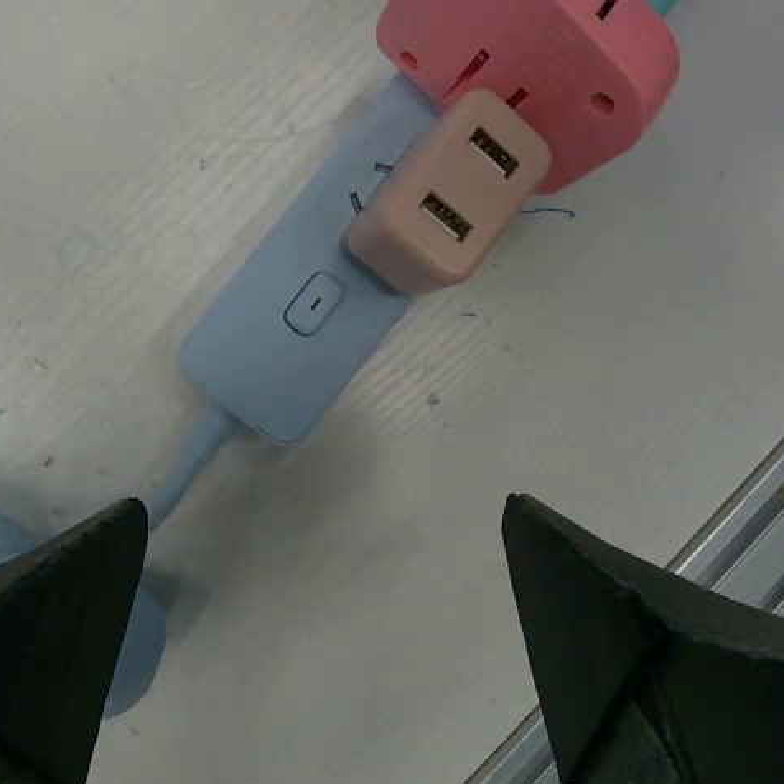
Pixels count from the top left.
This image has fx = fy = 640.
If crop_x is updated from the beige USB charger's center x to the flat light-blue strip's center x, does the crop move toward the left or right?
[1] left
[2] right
1
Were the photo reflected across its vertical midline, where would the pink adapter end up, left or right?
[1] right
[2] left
2
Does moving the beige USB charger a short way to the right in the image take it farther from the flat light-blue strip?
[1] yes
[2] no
1
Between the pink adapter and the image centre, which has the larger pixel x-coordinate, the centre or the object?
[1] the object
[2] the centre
1
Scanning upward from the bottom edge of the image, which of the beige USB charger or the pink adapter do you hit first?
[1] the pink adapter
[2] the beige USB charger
2
